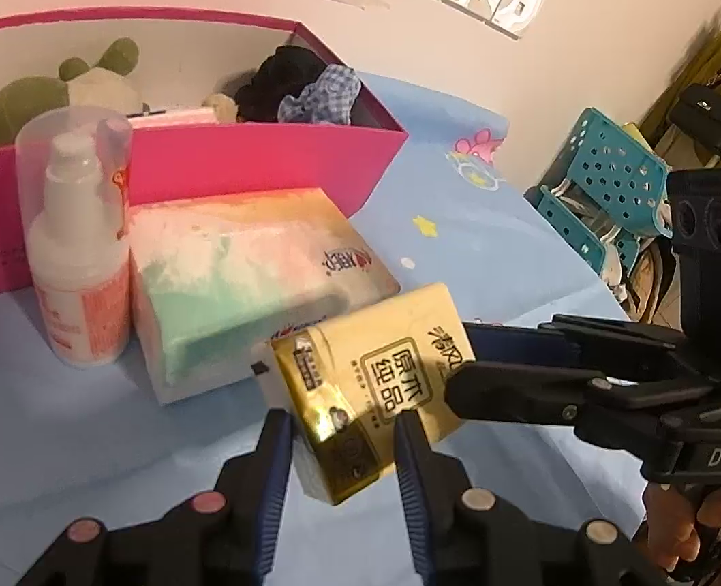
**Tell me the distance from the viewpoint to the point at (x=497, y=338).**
The camera is separated from the point at (x=497, y=338) by 6.2 inches.

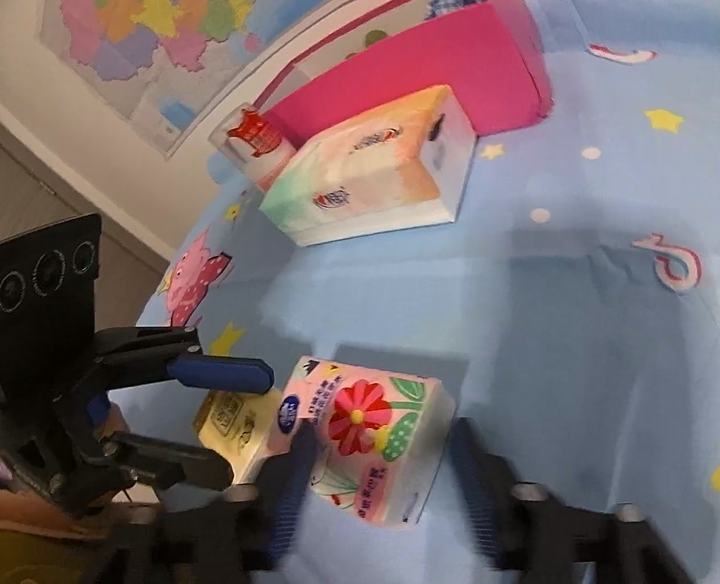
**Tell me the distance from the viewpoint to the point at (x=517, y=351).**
The camera is separated from the point at (x=517, y=351) by 4.7 inches.

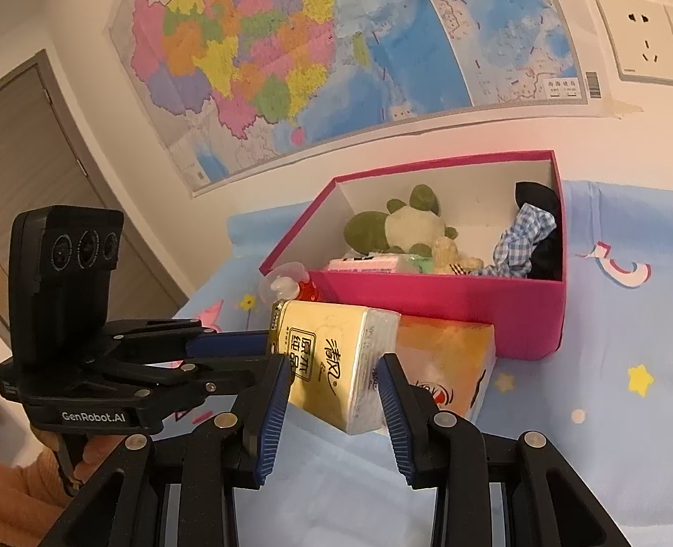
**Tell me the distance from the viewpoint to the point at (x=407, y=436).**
The camera is separated from the point at (x=407, y=436) by 2.8 inches.

